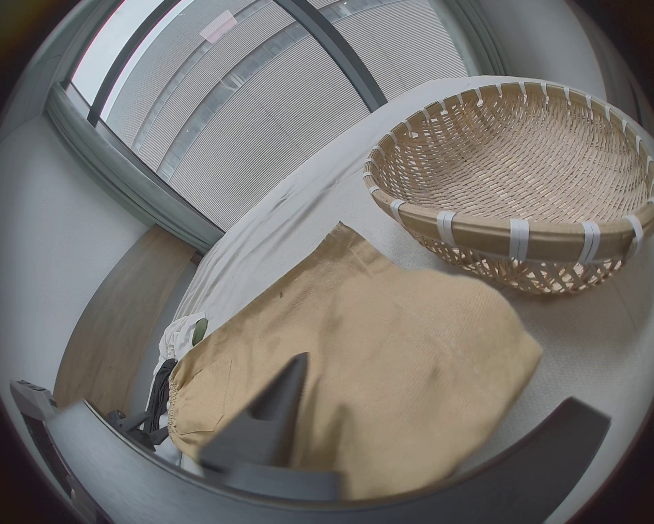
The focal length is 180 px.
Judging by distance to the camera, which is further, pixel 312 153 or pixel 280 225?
pixel 312 153

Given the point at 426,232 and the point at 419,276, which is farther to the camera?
the point at 419,276

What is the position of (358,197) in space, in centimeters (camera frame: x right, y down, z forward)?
(5.4, -11.0, 28.6)

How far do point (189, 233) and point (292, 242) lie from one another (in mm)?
1194

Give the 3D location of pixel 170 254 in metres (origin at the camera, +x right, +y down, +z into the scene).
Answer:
(-1.090, -0.059, 0.982)

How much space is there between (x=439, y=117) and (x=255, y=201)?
1187 millimetres

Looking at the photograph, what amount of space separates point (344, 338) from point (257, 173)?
3.932 feet

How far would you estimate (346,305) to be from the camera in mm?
165

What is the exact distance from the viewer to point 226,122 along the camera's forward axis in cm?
79.0

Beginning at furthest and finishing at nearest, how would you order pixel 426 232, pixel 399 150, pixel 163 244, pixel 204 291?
pixel 163 244
pixel 204 291
pixel 399 150
pixel 426 232

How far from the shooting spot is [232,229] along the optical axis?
1.010 meters

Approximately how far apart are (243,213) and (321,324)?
124.0 centimetres

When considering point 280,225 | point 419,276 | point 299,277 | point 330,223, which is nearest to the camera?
point 419,276

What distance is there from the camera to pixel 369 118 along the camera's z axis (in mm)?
662

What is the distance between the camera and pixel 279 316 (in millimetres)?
222

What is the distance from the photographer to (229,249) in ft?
2.310

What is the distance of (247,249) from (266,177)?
782 millimetres

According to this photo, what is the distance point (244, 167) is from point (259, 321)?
1.123m

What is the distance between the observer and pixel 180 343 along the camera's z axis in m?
0.382

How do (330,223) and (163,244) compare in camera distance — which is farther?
(163,244)

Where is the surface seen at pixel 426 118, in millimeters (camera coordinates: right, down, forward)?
(130, -187, 169)

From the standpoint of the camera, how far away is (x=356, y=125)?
733mm

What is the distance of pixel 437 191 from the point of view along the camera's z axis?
173 millimetres
